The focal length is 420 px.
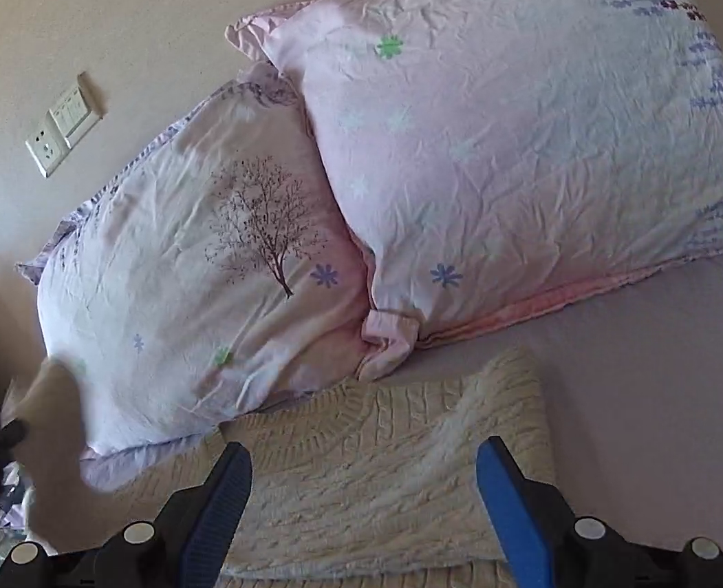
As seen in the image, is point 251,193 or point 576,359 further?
point 251,193

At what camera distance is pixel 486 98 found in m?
0.28

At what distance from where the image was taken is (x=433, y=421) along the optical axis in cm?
29.1

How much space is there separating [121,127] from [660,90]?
612 millimetres

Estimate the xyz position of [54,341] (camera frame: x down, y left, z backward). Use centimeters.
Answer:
(5.7, 45.1, -50.3)

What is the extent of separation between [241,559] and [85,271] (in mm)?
392

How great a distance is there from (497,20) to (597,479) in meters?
0.32

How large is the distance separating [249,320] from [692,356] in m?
0.38

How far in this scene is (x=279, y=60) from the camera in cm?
40.1

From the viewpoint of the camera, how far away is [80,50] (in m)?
0.44

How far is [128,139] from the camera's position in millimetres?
498

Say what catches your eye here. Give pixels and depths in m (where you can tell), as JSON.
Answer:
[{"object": "sleeve", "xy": [50, 400]}, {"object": "cream cable-knit sweater", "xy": [367, 551]}, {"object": "lilac bed sheet", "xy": [710, 441], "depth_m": 0.162}]

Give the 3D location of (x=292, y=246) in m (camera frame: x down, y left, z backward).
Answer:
(-0.045, 0.065, -0.396)

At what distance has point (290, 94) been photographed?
40.3 cm

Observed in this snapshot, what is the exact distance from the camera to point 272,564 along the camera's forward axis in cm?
24.3

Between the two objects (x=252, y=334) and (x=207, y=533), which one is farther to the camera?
(x=252, y=334)

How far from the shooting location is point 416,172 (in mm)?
316

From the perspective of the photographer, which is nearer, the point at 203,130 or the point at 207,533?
the point at 207,533
